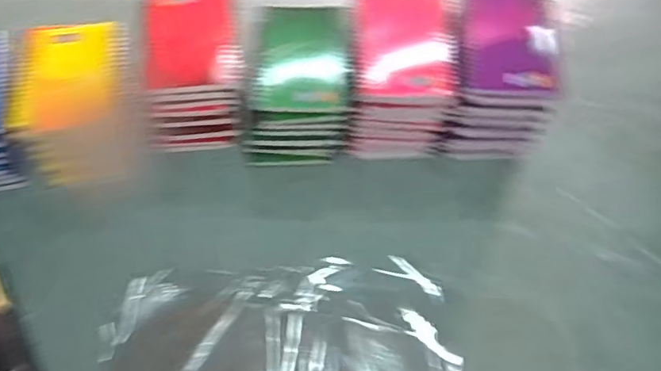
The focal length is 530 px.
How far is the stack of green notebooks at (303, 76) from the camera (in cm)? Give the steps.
Edges: (300, 6), (295, 164)
Actual span ≈ 17.3 cm
Apparent span = √((300 − 295)² + (164 − 6)²) = 158 px
Depth = focal length × actual span / apparent span = 530 × 17.3 / 158 = 58.0 cm
